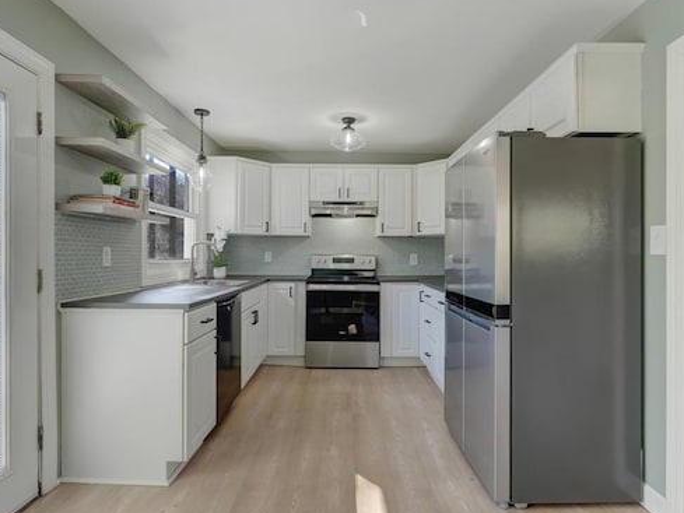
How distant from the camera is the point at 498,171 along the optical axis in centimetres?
178

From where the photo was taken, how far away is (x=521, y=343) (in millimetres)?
1773

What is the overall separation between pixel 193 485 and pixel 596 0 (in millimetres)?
3082

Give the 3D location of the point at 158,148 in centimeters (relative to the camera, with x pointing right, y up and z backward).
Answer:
(-146, 86, -316)

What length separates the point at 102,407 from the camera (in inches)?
78.4

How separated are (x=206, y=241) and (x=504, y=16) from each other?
10.8ft

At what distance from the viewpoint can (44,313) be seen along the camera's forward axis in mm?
1883

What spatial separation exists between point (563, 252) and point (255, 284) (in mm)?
2601

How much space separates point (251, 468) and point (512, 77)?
2992 mm

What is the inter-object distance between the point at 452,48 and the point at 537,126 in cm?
69

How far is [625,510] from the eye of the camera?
1.76m

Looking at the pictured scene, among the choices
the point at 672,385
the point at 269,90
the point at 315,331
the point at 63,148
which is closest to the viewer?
the point at 672,385

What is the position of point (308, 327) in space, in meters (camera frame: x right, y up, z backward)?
(-0.35, -0.74, -4.09)

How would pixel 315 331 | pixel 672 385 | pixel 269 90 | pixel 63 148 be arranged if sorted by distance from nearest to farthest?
pixel 672 385 → pixel 63 148 → pixel 269 90 → pixel 315 331

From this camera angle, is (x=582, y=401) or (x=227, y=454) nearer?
(x=582, y=401)

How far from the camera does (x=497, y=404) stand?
70.2 inches

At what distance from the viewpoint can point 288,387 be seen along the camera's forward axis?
137 inches

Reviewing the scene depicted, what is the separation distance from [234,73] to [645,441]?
312 cm

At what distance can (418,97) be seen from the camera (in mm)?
3069

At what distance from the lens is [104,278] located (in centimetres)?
238

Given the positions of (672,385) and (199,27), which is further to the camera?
(199,27)

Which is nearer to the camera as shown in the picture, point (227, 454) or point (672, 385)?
point (672, 385)

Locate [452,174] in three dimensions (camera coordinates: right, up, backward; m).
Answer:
(0.69, 0.51, -2.43)
